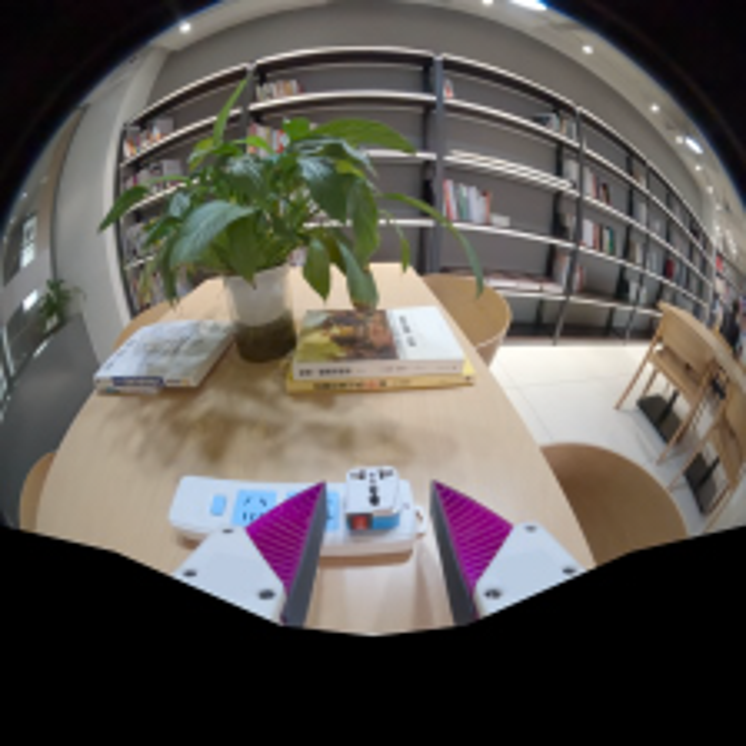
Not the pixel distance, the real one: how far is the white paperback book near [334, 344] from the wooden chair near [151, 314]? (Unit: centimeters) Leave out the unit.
69.9

